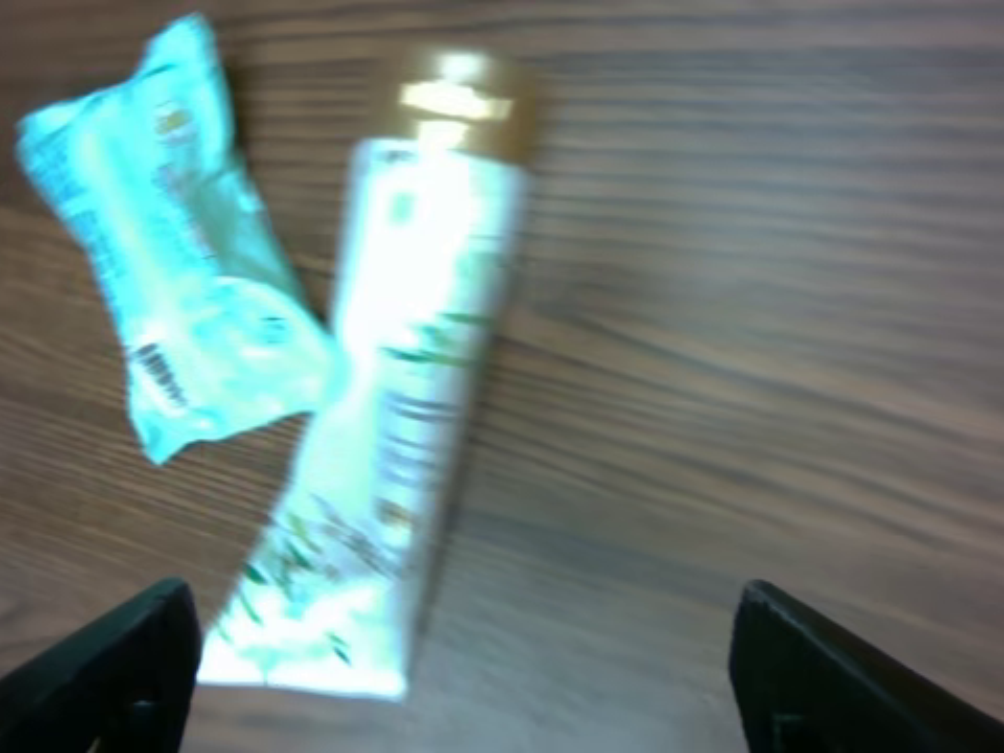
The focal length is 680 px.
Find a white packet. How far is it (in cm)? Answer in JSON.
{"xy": [316, 620], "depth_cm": 20.9}
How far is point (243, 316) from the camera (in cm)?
20.9
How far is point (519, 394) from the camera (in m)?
0.228
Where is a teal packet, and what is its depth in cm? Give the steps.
Pixel: (126, 155)
Opposite edges: (111, 86), (243, 429)
Size in the image = √((243 - 111)² + (429 - 86)²) = 368 px
Actual size ≈ 11.7 cm
Distance = focal length · actual size / size in the image = 680 · 11.7 / 368 = 21.6 cm
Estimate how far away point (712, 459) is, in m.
0.217
